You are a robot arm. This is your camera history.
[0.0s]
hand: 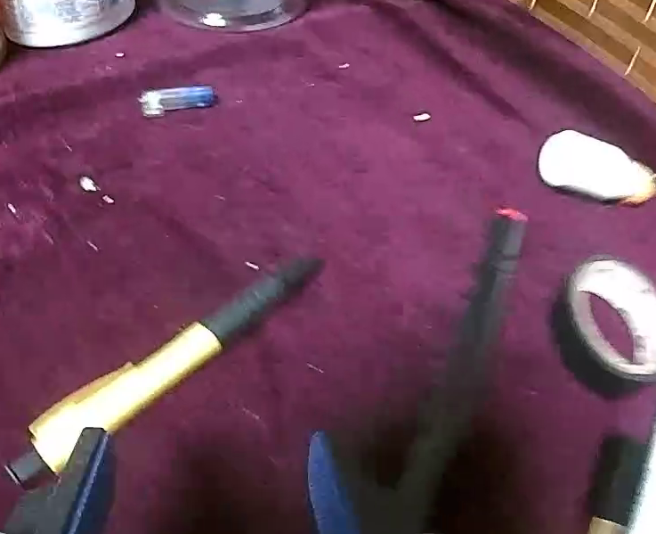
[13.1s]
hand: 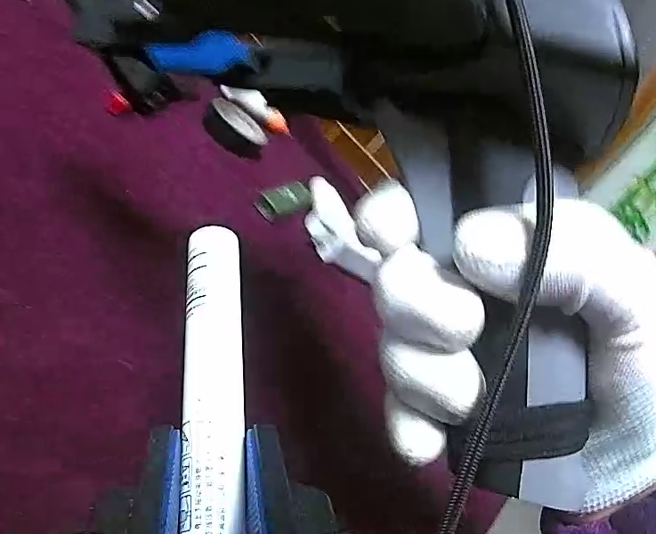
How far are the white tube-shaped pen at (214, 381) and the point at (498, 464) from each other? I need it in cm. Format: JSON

{"result_cm": 8}

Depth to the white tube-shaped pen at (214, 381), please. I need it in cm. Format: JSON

{"result_cm": 13}

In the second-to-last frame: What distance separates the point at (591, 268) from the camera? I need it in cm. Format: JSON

{"result_cm": 21}

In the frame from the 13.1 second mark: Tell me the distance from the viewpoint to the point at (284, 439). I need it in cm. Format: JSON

{"result_cm": 24}

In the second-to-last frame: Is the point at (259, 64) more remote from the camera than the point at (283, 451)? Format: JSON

{"result": true}

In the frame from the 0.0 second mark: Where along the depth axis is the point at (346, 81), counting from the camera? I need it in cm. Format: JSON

{"result_cm": 28}

